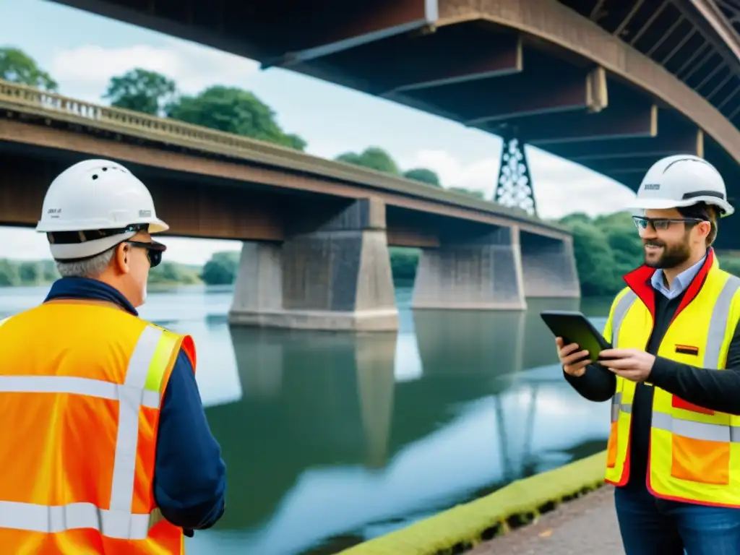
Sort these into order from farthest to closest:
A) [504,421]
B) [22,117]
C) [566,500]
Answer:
[22,117], [504,421], [566,500]

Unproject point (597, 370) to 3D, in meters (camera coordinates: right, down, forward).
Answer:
(1.05, 0.43, 3.29)

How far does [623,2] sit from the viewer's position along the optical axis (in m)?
40.7

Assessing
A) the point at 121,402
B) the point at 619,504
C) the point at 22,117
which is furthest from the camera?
the point at 22,117

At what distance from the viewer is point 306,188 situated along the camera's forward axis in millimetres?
32125

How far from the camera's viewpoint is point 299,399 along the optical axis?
17312 mm

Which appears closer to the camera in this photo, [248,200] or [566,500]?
[566,500]

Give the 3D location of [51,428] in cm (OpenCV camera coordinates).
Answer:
(-91, 43, 203)

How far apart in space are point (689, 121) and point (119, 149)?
139 ft

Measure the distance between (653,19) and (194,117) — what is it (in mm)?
47772

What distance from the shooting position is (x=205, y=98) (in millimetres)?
76000

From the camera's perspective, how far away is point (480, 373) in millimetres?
21969

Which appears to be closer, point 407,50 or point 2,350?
point 2,350

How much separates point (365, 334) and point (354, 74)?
51.0ft

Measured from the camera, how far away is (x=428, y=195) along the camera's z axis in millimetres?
41438

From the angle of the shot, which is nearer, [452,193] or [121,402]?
[121,402]

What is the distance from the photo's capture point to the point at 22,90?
70.2 feet

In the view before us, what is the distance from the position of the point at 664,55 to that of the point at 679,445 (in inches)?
2081

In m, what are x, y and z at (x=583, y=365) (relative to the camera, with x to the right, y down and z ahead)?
(0.91, 0.38, 3.05)

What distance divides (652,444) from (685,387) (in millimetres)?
359

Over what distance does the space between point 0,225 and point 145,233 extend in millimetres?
24548

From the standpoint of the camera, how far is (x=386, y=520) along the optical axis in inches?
328

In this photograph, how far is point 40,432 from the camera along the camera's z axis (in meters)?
2.04
